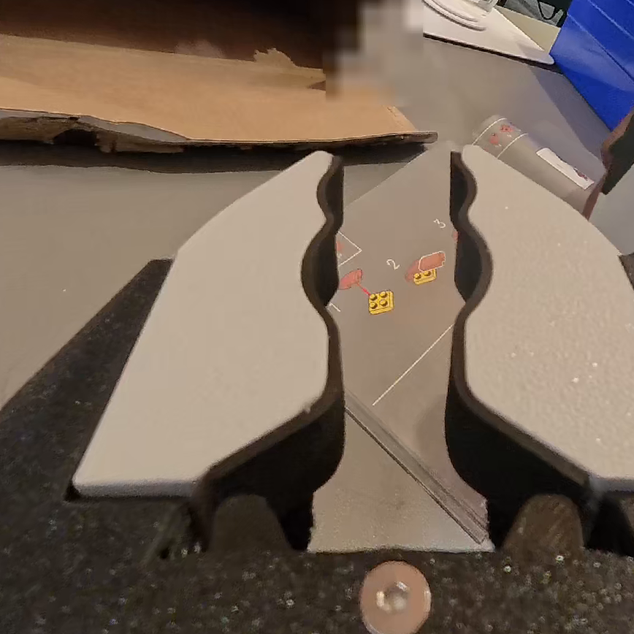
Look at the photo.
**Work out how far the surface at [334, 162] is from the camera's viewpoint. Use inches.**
Roughly 4.6 in.

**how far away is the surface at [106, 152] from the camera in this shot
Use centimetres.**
Roughly 24.6 cm.

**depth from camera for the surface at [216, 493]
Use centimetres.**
Roughly 7.0 cm.

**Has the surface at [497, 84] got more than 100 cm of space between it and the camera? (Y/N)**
N.

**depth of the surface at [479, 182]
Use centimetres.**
Roughly 10.6 cm.

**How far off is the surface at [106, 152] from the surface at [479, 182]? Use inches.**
Roughly 7.4 in.

